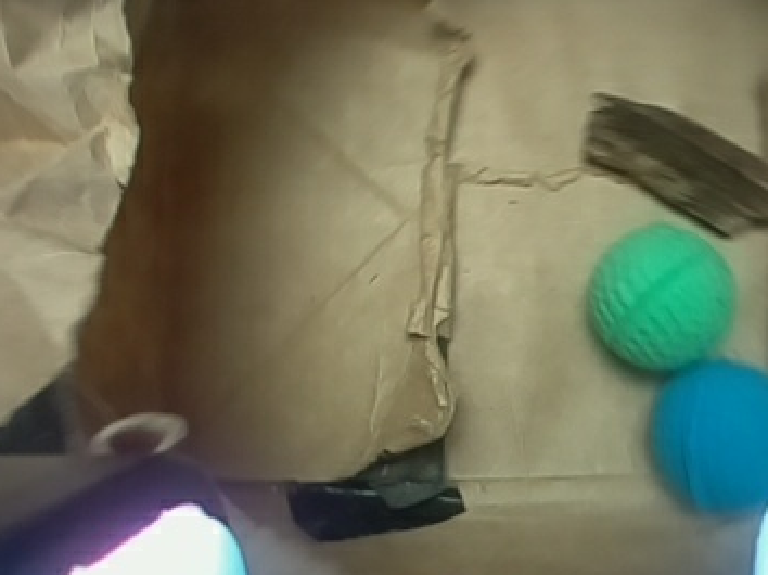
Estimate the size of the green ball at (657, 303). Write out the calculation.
True span ≈ 4.0 cm
Endpoints: (609, 353), (713, 248)
Span in the image = √((713 − 609)² + (353 − 248)²) = 148 px
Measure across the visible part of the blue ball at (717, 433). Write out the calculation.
True span ≈ 4.1 cm
Endpoints: (682, 501), (753, 367)
Span in the image = √((753 − 682)² + (501 − 367)²) = 152 px
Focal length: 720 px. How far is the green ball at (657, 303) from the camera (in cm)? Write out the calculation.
Distance from the camera = focal length × true span / span in the image = 720 × 4.0 / 148 = 19.5 cm
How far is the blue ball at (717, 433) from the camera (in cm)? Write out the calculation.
Distance from the camera = focal length × true span / span in the image = 720 × 4.1 / 152 = 19.4 cm
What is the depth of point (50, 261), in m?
0.111
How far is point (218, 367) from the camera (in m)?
0.216
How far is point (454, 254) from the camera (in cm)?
22.1
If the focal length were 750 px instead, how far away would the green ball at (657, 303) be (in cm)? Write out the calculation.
Distance from the camera = focal length × true span / span in the image = 750 × 4.0 / 148 = 20.3 cm
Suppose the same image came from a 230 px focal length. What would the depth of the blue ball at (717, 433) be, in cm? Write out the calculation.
Distance from the camera = focal length × true span / span in the image = 230 × 4.1 / 152 = 6.2 cm
